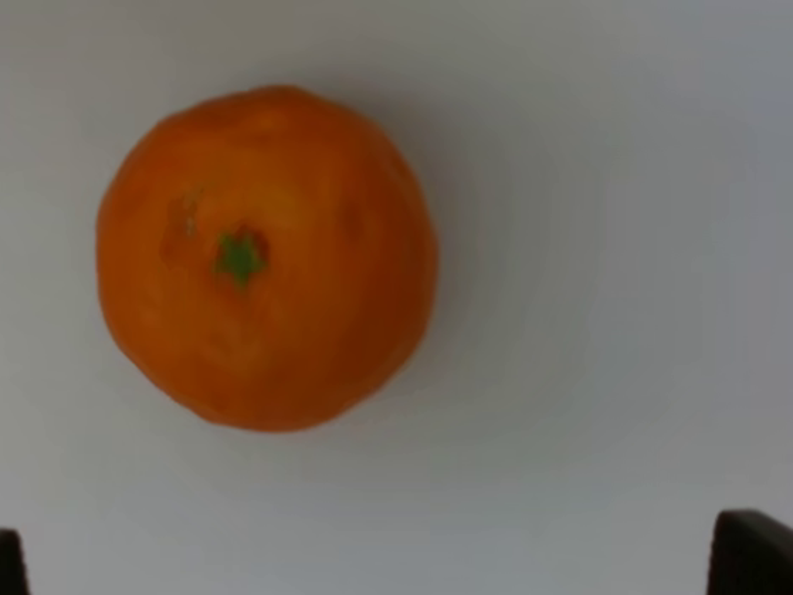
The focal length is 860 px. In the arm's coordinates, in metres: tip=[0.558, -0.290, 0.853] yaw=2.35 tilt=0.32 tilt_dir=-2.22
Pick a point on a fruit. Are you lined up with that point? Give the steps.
Fruit: at (268, 244)
Where the gripper would land: (357, 425)
Error right in the image ≈ -0.019 m
Error up in the image ≈ 0.045 m
Image right, in the arm's axes = (cos(yaw), sin(yaw)) = (cos(2.35), sin(2.35)) = (-0.703, 0.711)
Image up, in the arm's axes = (-sin(yaw), cos(yaw)) = (-0.711, -0.703)
Move = error right × image right + error up × image up = -0.019 × (-0.703, 0.711) + 0.045 × (-0.711, -0.703) = (-0.019, -0.045) m
Target = tip + move = (0.558, -0.290) + (-0.019, -0.045) = (0.539, -0.335) m
Length of the move = √((-0.019)² + (-0.045)²) = 0.049 m
Lined up (within 0.02 m)? 0.049 ≥ 0.02, so no
